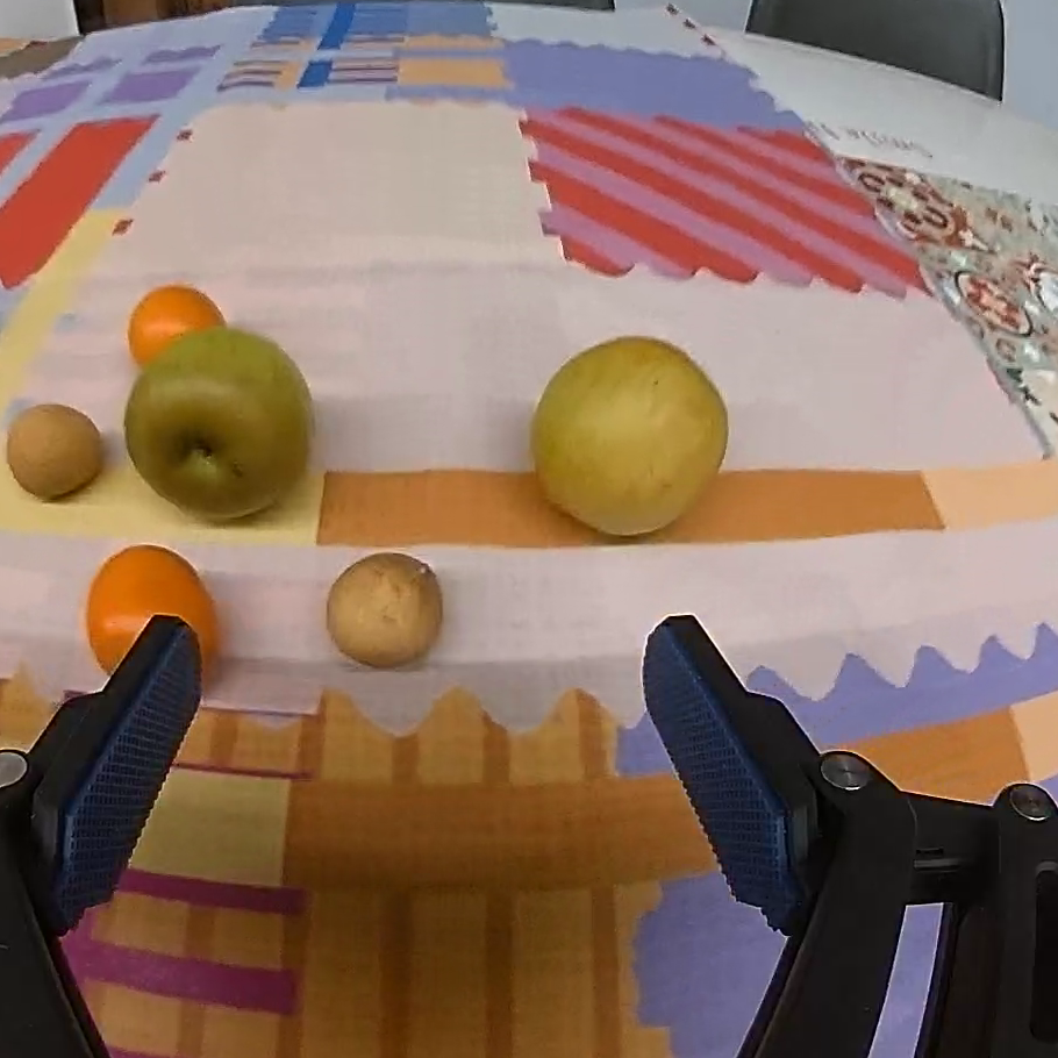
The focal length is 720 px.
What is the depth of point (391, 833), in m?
0.135
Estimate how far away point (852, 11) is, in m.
0.650
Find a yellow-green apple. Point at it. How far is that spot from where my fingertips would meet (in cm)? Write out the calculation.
Where the fingertips would meet: pixel (429, 626), depth ≈ 12.9 cm
Yellow-green apple: pixel (628, 436), depth ≈ 16.1 cm
Forward = object depth - fingertip depth = 16.1 - 12.9 = 3.2 cm
Right of the fingertips ≈ 4.6 cm
Down from the fingertips ≈ -3.5 cm
Straight-line distance = √(forward² + right² + down²) = √(3.2² + 4.6² + (-3.5)²) = 6.6 cm
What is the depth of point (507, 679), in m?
0.160
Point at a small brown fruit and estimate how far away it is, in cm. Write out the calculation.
Position in the image: (386, 610)
Edges: (324, 610), (443, 610)
Span in the image = 443 - 324 = 119 px
Real span ≈ 2.6 cm
Distance = focal length × real span / span in the image = 720 × 2.6 / 119 = 15.7 cm
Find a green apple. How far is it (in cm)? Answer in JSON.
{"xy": [217, 427], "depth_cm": 16.3}
